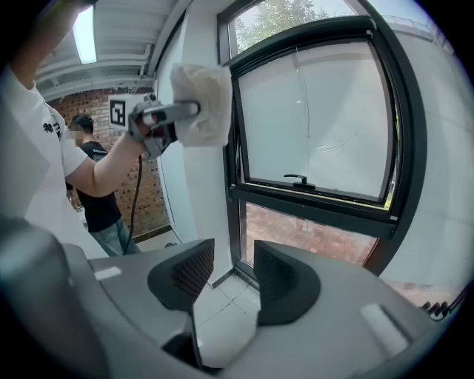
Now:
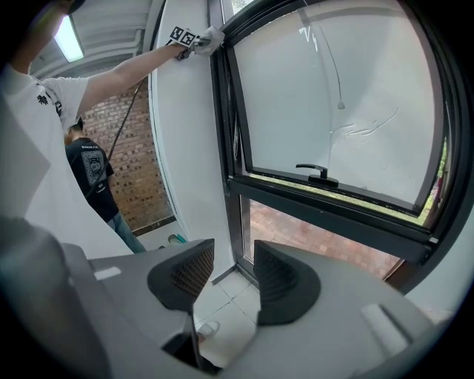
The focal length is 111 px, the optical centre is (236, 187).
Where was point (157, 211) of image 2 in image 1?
[153, 220]
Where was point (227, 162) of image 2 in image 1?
[230, 173]
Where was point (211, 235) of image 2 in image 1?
[213, 236]
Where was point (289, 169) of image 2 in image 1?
[279, 178]
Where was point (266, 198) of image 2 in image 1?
[261, 200]
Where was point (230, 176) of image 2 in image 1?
[233, 184]
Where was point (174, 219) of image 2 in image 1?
[170, 228]
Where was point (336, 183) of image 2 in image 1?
[314, 187]
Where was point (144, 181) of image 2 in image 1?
[142, 190]
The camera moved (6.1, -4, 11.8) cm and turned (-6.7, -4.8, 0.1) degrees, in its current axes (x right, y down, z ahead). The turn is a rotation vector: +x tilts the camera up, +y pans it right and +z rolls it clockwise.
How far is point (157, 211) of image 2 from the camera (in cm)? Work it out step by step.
Match in image 1: (153, 220)
Lens distortion: too large to triangulate
Depth by eye ≈ 141.8 cm
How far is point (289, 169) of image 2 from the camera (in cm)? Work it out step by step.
Match in image 1: (279, 178)
Lens distortion: small
Without the rotation = (279, 178) rotated by (6.7, 4.8, -0.1) degrees = (291, 164)
Parallax in y = 164 − 169 = -5 px, too small to triangulate
Depth by eye ≈ 43.5 cm
